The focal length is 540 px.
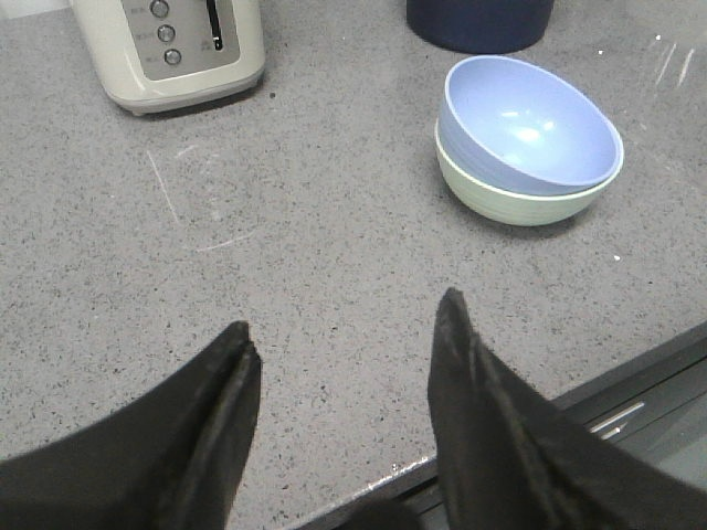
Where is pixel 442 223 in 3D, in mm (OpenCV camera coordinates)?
(67, -13, 414)

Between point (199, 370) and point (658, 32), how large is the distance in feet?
2.210

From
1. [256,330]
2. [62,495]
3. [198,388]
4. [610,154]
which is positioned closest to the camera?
[62,495]

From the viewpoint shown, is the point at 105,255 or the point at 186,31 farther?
the point at 186,31

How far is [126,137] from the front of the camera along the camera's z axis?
1.590 ft

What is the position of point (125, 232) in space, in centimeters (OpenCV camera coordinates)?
(-17.2, -0.6, 41.0)

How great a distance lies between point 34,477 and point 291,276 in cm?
31.8

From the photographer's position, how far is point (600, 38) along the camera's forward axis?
23.45 inches

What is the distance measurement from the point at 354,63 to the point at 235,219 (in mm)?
240

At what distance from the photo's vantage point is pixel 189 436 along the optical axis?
7.8 cm

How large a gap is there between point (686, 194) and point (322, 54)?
367 millimetres

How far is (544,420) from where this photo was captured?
0.081 metres

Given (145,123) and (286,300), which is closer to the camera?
(286,300)

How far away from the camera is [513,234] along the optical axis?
1.334ft

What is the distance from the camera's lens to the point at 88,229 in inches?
16.25

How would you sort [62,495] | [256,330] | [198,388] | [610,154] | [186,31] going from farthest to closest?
[186,31]
[610,154]
[256,330]
[198,388]
[62,495]

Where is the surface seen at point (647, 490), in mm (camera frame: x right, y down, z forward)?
(35, 30, 65)

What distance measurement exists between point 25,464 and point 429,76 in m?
0.532

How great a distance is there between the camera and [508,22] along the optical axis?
54.9cm

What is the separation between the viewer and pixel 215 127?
49.4 cm

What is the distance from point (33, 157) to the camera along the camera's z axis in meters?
0.467

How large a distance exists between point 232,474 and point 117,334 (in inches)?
11.23

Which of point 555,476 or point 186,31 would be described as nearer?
point 555,476
